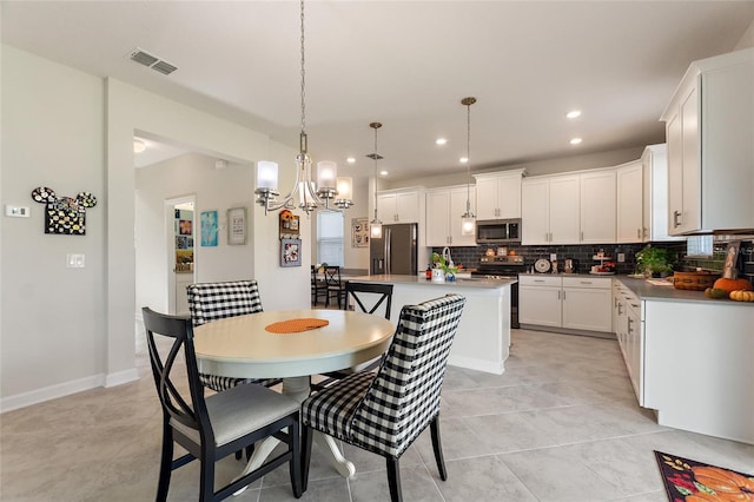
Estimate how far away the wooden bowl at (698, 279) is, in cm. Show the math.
Opposite edges: (672, 277), (719, 277)
Actual size ≈ 36.3 cm
Apparent size = 719 - 672 = 47 px
Focal length ≈ 340 px
Depth = focal length * actual size / apparent size = 340 * 36.3 / 47 = 262.6 cm
